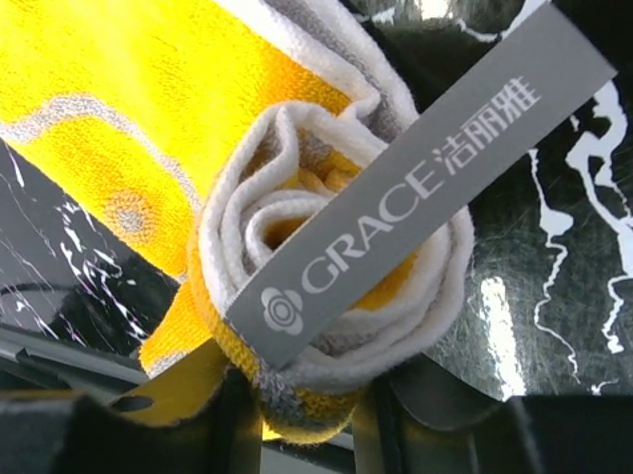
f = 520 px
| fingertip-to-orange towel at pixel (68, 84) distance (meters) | 0.09 |
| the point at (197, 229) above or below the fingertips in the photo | above |
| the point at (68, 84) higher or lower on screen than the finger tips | higher |
